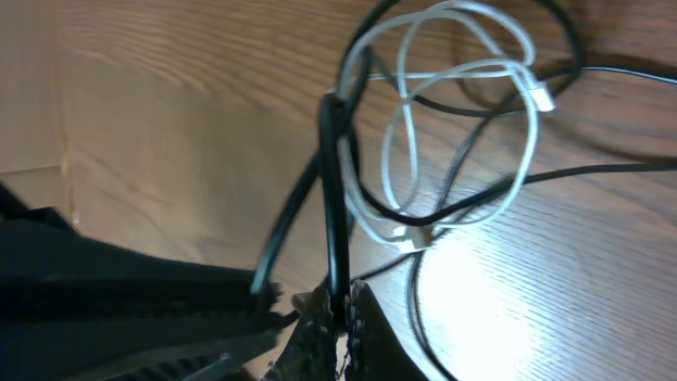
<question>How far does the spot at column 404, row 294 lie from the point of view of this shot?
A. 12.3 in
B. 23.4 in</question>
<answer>A.</answer>
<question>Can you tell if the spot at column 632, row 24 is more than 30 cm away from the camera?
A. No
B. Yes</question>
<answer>A.</answer>
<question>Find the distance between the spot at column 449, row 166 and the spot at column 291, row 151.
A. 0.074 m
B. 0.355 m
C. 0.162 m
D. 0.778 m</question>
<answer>C.</answer>
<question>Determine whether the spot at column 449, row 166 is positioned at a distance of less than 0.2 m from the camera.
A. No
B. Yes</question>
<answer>A.</answer>
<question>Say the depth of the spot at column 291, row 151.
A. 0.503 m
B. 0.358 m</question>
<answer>B.</answer>
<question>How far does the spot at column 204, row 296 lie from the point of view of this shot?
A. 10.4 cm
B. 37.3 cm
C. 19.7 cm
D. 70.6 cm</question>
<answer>A.</answer>
